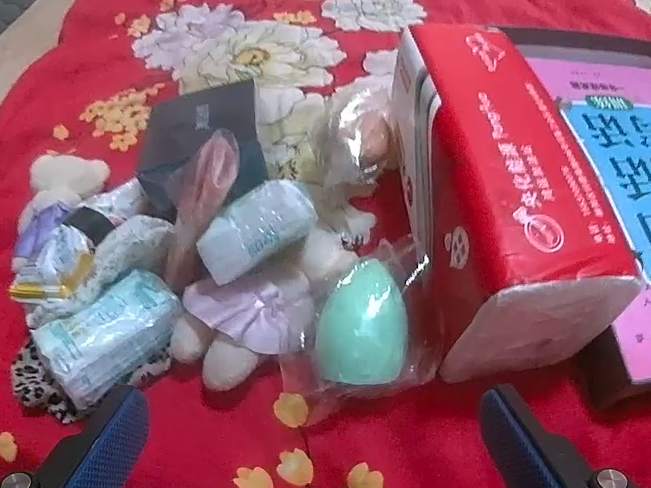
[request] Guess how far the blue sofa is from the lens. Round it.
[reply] no blue sofa in this image
[request] Where in the image do you see a mint-green egg-shaped sponge, and how far from the camera (in mm)?
[reply] 362,321, 183 mm
